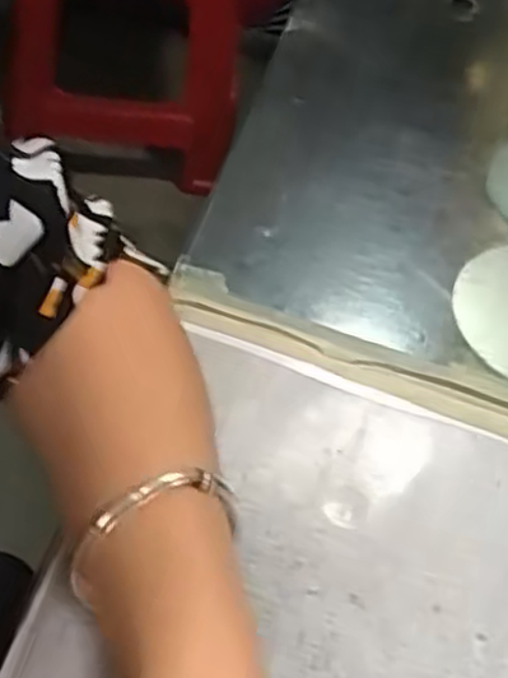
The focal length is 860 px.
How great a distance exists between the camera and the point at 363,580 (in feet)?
1.21

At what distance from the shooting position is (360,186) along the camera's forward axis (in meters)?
0.50

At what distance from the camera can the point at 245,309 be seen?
434 mm

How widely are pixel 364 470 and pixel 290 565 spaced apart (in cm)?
5.6

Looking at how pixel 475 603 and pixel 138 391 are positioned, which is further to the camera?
pixel 475 603

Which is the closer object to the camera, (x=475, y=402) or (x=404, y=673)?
(x=404, y=673)

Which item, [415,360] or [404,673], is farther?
[415,360]

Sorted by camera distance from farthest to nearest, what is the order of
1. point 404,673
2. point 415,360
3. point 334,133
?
point 334,133
point 415,360
point 404,673

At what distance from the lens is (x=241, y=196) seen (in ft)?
1.56

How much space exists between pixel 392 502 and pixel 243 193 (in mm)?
187

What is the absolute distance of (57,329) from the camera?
0.31m

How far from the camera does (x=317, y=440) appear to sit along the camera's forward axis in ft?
1.32

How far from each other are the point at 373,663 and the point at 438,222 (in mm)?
242

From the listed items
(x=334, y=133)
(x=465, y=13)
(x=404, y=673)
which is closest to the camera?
(x=404, y=673)

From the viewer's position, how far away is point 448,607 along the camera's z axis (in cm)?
37.1

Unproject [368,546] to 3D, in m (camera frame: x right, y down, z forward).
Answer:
(0.047, 0.085, 0.379)

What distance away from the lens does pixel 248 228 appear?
466 millimetres

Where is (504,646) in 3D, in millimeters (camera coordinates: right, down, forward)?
(98, 120, 367)

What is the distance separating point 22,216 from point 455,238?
0.30 m

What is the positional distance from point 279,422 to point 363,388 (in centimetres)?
4.8

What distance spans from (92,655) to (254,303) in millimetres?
181

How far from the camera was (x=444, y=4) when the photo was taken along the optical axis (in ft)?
2.08

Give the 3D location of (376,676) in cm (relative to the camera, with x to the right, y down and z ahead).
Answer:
(4.6, 12.7, 35.2)
